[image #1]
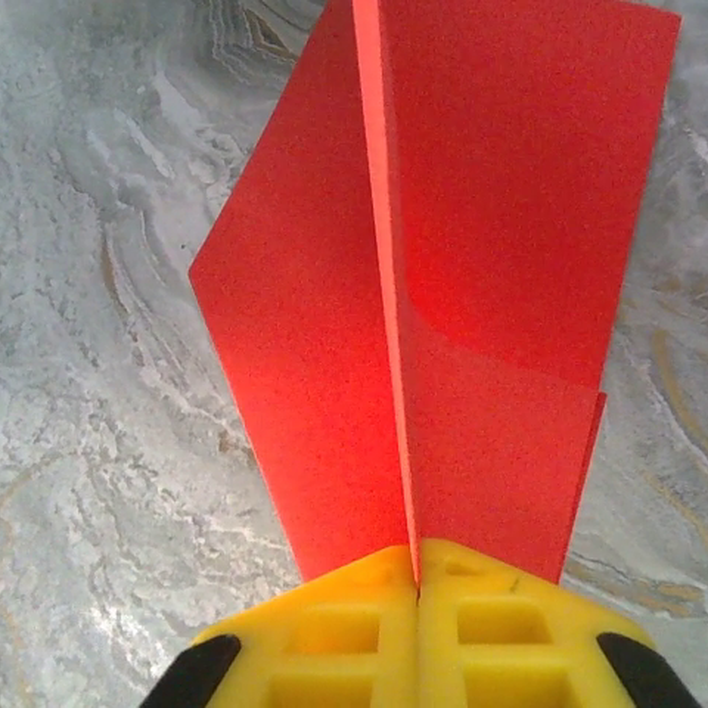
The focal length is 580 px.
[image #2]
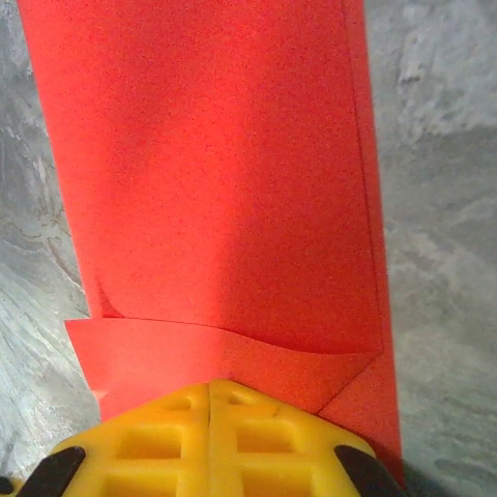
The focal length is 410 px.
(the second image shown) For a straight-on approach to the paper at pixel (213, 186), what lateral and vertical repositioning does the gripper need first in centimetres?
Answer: right: 0.1cm; up: 4.9cm
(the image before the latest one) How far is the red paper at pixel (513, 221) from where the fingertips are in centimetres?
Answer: 7.7cm
